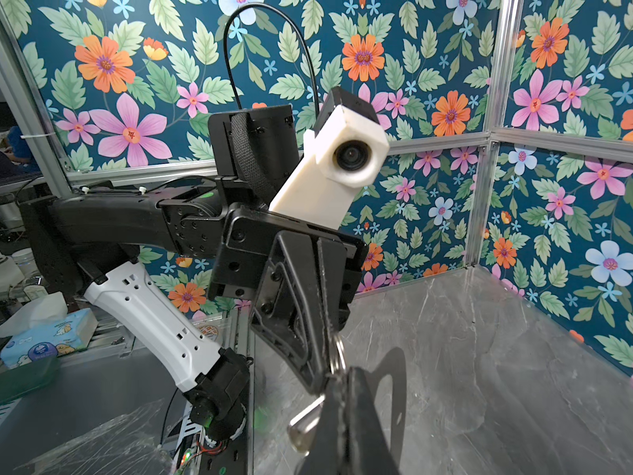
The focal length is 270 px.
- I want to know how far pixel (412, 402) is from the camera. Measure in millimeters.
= 495
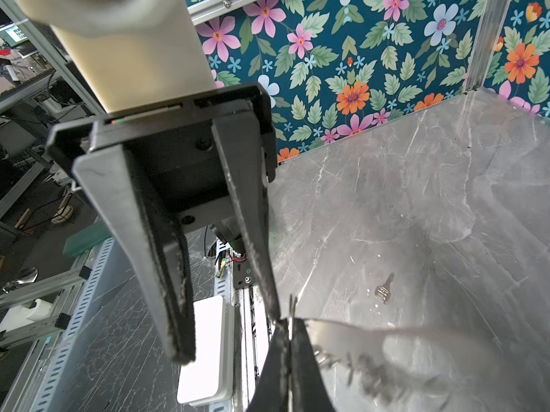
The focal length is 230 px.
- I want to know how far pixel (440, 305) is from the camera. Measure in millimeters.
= 364
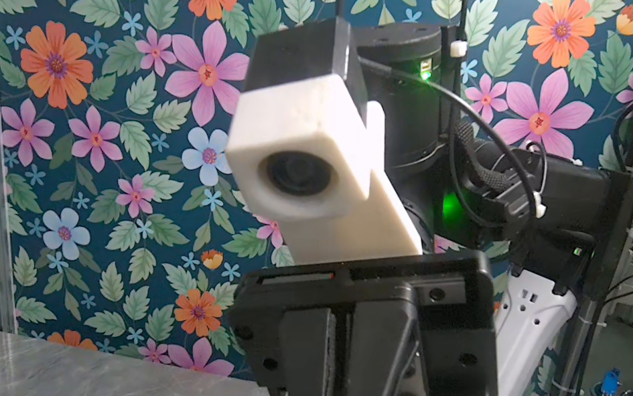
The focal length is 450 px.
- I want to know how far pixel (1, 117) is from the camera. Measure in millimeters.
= 776
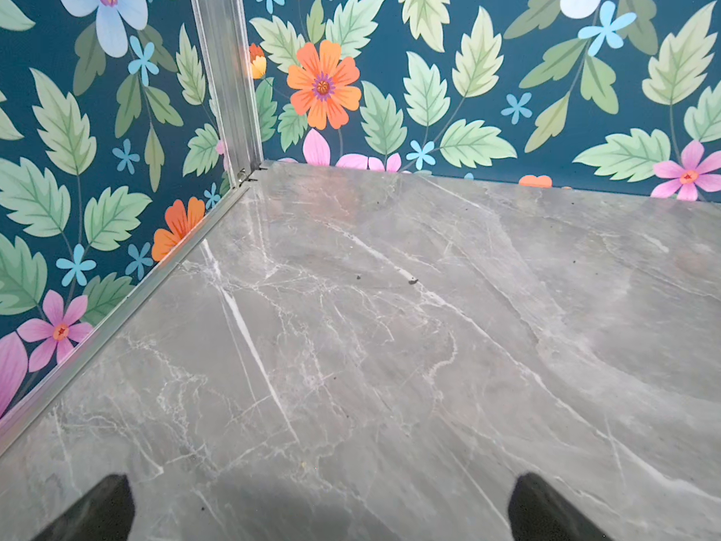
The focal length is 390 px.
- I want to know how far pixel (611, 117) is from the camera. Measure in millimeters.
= 396
